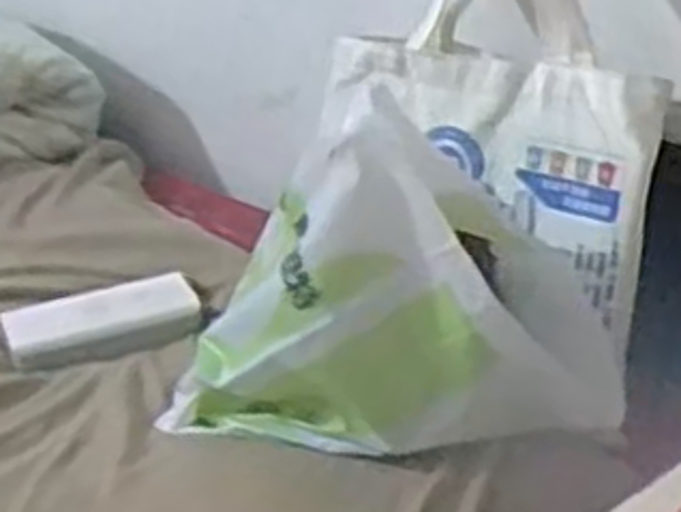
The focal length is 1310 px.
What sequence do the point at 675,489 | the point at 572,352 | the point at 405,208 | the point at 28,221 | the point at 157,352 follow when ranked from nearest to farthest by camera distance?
the point at 675,489 < the point at 405,208 < the point at 572,352 < the point at 157,352 < the point at 28,221

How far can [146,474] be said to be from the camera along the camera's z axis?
37.93 inches

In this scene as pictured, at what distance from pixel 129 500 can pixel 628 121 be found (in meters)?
0.45

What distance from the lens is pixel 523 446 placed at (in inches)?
35.85

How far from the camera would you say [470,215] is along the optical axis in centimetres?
100.9

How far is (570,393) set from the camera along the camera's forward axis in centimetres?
95.5

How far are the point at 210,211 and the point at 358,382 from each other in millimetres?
563

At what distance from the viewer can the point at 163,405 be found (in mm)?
1019

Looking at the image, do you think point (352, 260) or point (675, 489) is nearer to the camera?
point (675, 489)

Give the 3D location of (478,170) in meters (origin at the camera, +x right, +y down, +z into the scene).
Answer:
(0.108, -0.067, 1.031)

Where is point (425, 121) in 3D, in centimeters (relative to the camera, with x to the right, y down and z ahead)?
(6.8, -10.9, 106.2)

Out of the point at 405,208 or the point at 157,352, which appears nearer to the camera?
the point at 405,208

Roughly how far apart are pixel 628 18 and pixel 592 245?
0.630ft

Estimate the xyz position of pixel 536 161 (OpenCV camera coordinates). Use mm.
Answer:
(150, -72, 1006)

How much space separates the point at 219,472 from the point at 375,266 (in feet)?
0.67

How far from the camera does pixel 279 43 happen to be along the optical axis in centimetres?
149.9

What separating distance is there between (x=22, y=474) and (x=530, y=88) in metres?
0.48

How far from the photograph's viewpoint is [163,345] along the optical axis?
3.695 ft

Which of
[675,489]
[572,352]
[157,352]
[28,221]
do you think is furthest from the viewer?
[28,221]

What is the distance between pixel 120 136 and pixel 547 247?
77.2cm

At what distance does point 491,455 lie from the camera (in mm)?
911

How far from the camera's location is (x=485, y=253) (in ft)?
3.25

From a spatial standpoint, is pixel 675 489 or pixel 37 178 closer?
pixel 675 489
